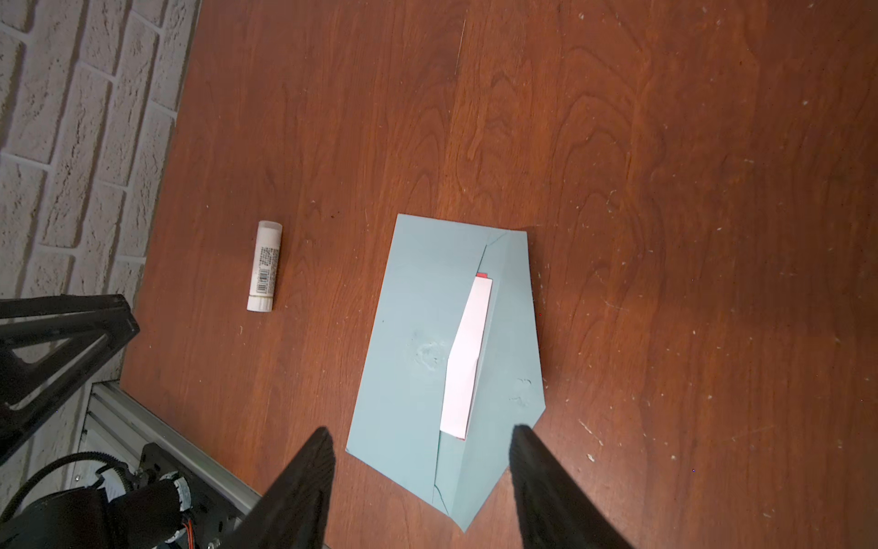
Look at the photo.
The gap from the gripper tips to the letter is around 167 millimetres.
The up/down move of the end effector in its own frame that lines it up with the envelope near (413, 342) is 94 millimetres down.
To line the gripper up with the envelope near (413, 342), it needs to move 4 millimetres left.
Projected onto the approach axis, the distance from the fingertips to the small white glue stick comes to 255 millimetres.
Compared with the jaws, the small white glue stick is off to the left.
